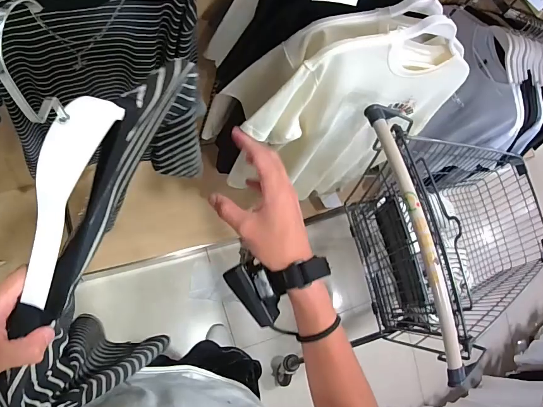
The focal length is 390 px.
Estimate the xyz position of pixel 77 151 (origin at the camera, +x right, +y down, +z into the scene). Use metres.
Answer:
(-0.136, -0.040, 0.253)

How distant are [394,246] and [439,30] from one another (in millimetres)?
554

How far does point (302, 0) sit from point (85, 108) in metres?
0.54

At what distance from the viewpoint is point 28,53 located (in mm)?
603

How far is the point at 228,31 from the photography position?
0.82 metres

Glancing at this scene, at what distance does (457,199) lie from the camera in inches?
51.68

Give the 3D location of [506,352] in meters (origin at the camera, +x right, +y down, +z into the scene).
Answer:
(1.374, 0.748, 1.771)

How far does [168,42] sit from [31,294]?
634mm

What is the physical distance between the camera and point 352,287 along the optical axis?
1597 mm

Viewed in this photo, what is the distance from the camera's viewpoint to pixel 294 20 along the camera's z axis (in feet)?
2.17

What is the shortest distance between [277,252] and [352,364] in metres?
0.14

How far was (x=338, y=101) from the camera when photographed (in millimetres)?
739

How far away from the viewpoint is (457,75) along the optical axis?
0.78 meters

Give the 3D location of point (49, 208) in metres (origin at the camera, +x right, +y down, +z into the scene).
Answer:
(-0.158, 0.001, 0.247)

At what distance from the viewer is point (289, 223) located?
1.242 ft

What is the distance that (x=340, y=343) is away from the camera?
378 mm
